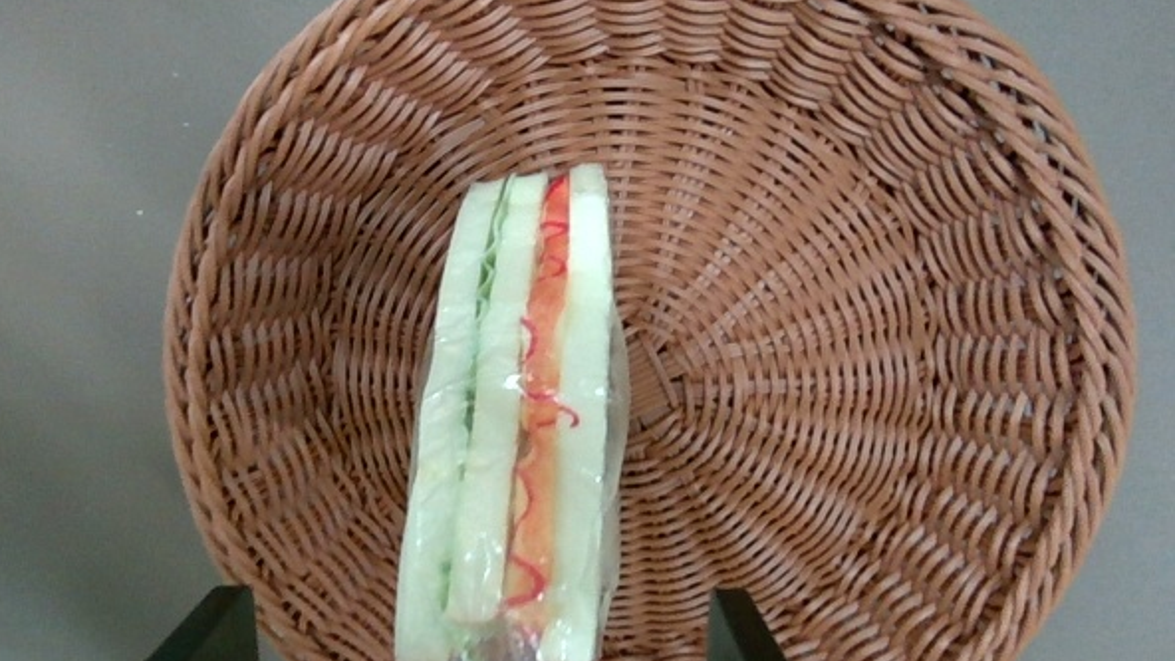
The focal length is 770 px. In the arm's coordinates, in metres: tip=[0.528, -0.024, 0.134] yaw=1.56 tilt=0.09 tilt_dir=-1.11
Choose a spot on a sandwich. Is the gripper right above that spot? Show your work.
Sandwich: pixel (511, 455)
Spot straight below the gripper: (498, 563)
Offset right in the picture ≈ 0.001 m
Offset up in the picture ≈ 0.020 m
Picture right, in the arm's axes = (cos(yaw), sin(yaw)) = (cos(1.56), sin(1.56)) = (0.011, 1.000)
Picture up, in the arm's axes = (-sin(yaw), cos(yaw)) = (-1.000, 0.011)
Move = offset right × picture right + offset up × picture up = 0.001 × (0.011, 1.000) + 0.020 × (-1.000, 0.011) = (-0.020, 0.001) m
Goal = tip + move = (0.528, -0.024) + (-0.020, 0.001) = (0.508, -0.023) m
Distance to move = √((-0.020)² + 0.001²) = 0.02002 m
Lined up (within 0.02 m)? 0.02002 ≥ 0.02, so no
